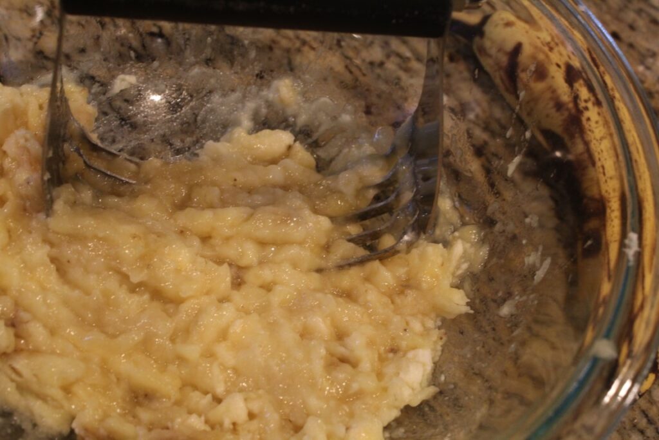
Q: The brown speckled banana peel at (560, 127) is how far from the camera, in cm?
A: 32.0
